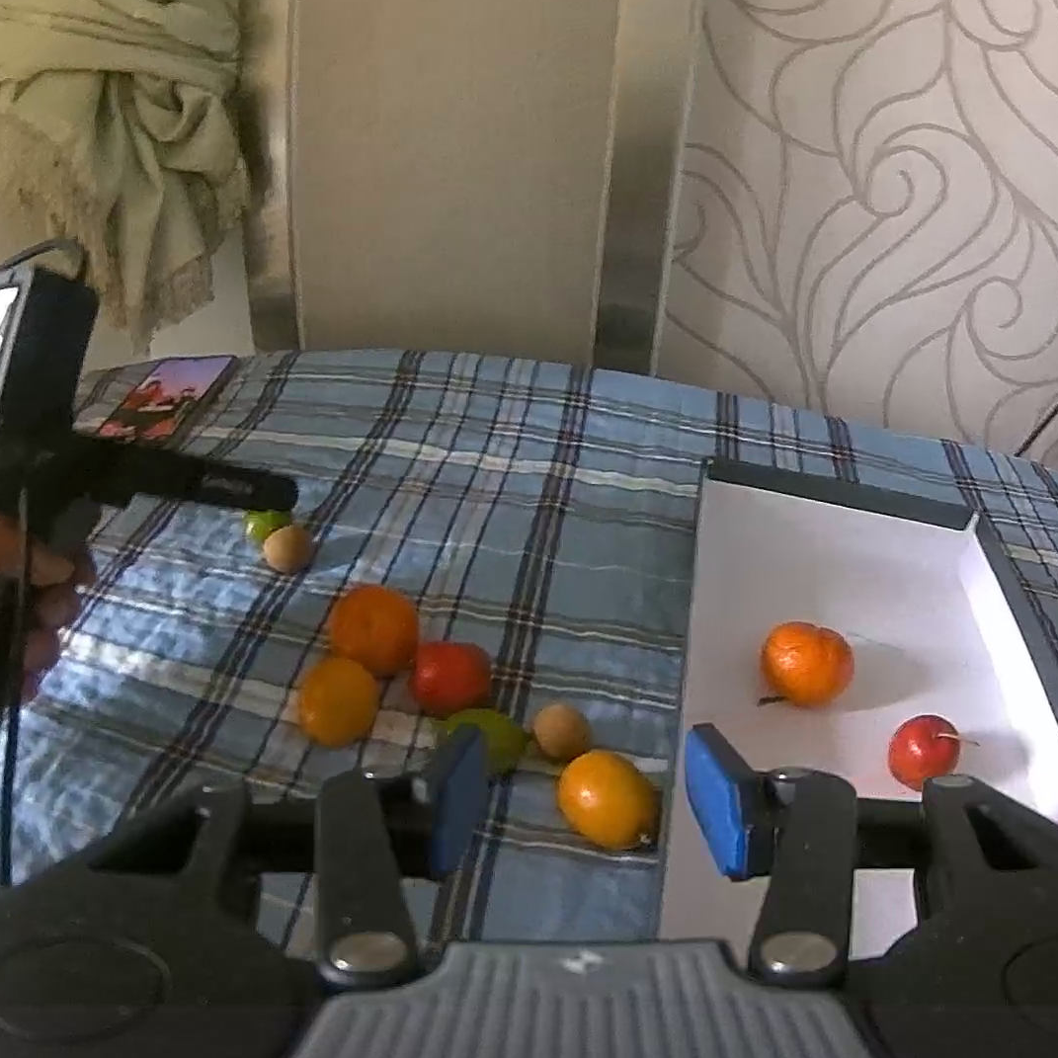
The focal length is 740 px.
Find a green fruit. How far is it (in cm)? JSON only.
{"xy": [258, 531], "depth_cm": 36.0}
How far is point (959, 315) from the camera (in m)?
0.59
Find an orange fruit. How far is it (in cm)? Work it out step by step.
Location: (807, 661)
Edge pixels: (794, 703), (818, 626)
Span in the image = √((818 - 794)² + (703 - 626)²) = 81 px
Actual span ≈ 3.4 cm
Depth = focal length · actual span / span in the image = 740 · 3.4 / 81 = 31.1 cm
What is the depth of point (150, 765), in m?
0.25
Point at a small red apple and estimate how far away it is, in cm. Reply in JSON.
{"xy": [928, 746], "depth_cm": 25.5}
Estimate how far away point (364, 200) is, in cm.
56.5
